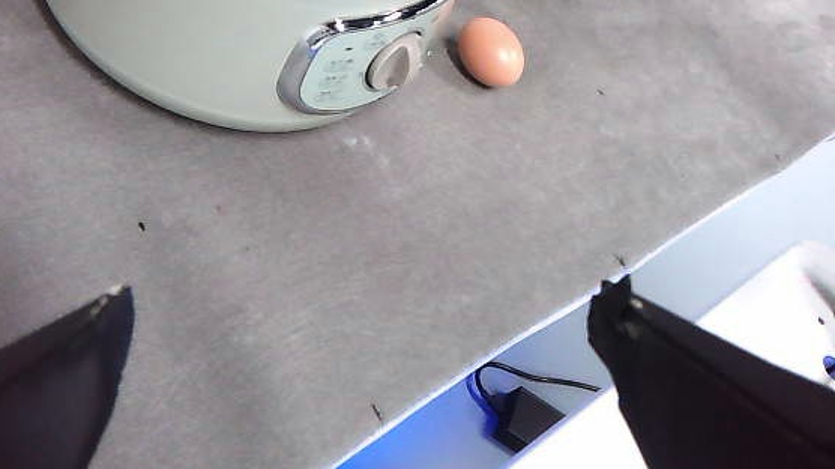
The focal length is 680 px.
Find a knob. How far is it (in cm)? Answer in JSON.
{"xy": [395, 63], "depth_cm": 38.3}
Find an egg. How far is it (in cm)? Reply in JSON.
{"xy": [490, 47], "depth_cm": 51.3}
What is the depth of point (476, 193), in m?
0.465
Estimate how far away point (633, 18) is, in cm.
65.3
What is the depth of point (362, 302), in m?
0.388
